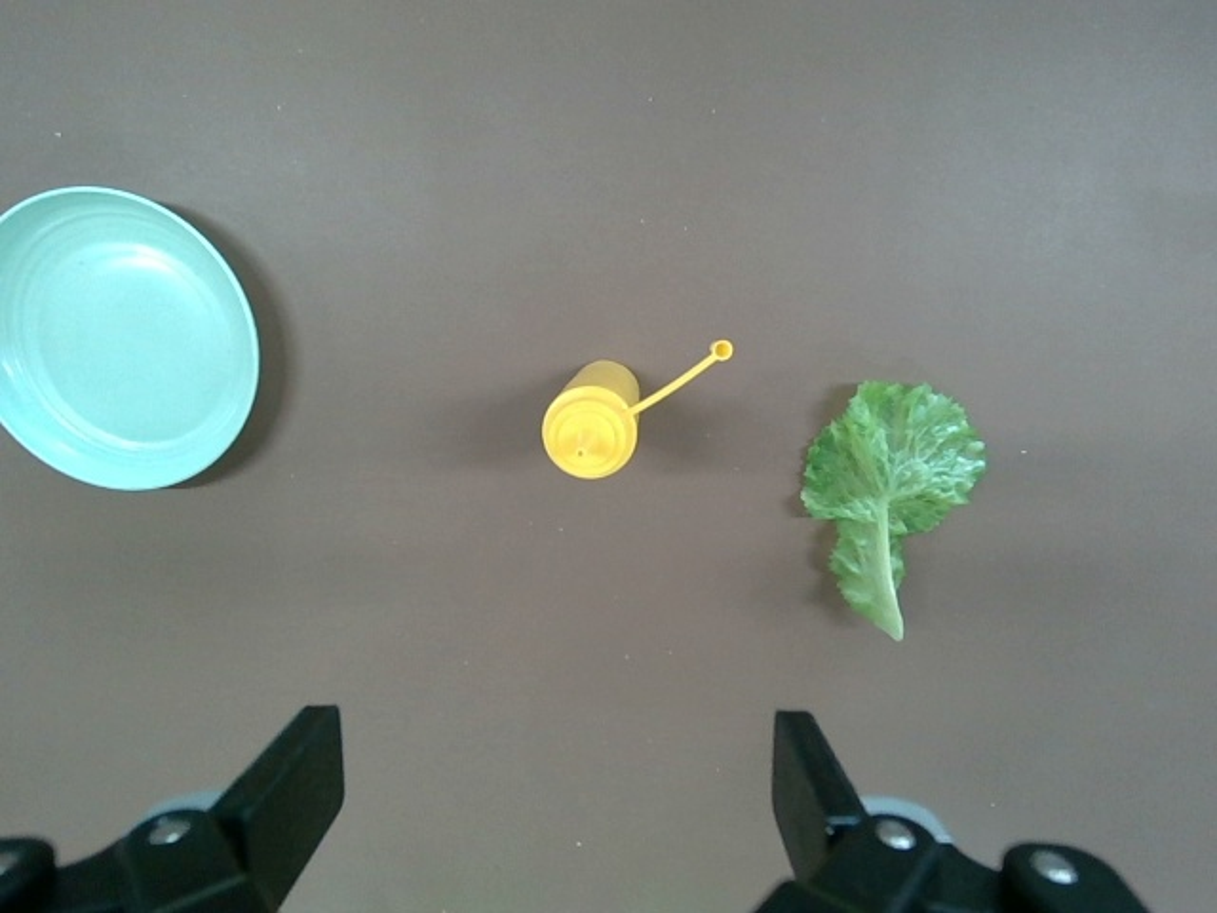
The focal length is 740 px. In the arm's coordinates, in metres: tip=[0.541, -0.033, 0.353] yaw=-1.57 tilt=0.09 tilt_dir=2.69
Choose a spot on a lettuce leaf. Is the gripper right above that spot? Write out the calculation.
Lettuce leaf: pixel (898, 461)
Going straight down, the gripper lands at: (614, 443)
Error right in the image ~ 0.189 m
Error up in the image ~ -0.009 m
Image right, in the arm's axes = (cos(yaw), sin(yaw)) = (cos(-1.57), sin(-1.57)) = (0.001, -1.000)
Image up, in the arm's axes = (-sin(yaw), cos(yaw)) = (1.000, 0.001)
Move = error right * image right + error up * image up = 0.189 * (0.001, -1.000) + (-0.009) * (1.000, 0.001) = (-0.009, -0.189) m
Goal = tip + move = (0.541, -0.033) + (-0.009, -0.189) = (0.532, -0.222) m
Distance to move = sqrt((-0.009)**2 + (-0.189)**2) = 0.189 m
Lined up (within 0.02 m)? 0.189 >= 0.02, so no
